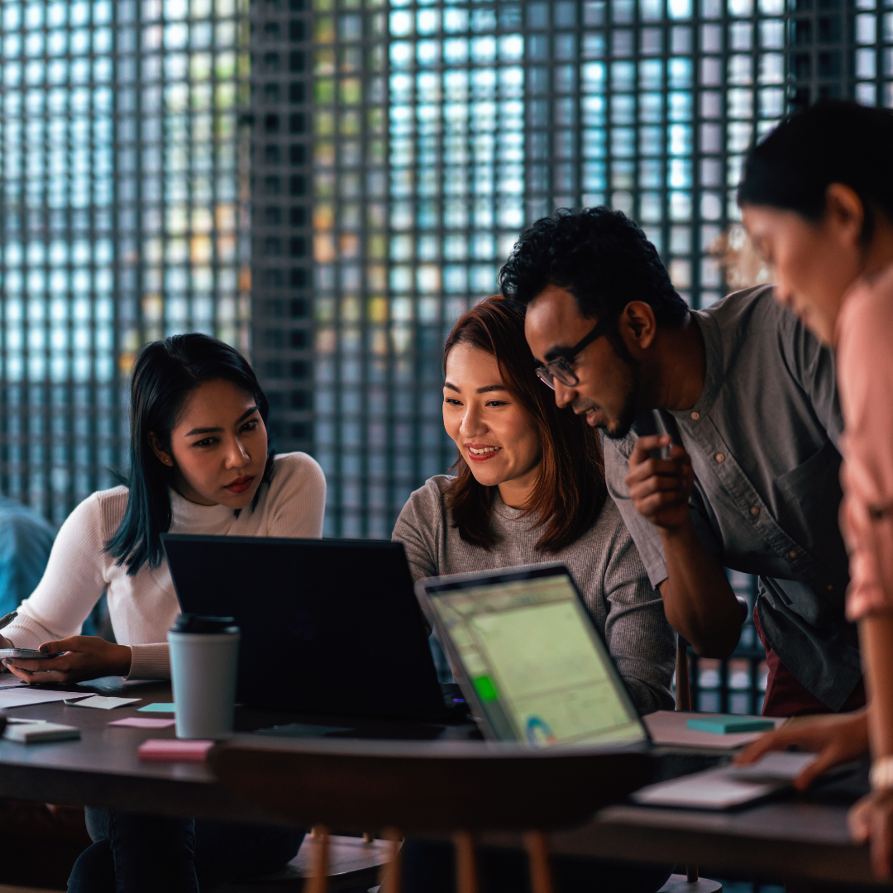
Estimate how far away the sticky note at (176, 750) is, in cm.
242.3
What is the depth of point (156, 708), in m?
2.632
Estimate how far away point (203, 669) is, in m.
2.483
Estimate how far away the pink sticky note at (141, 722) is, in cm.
255.8
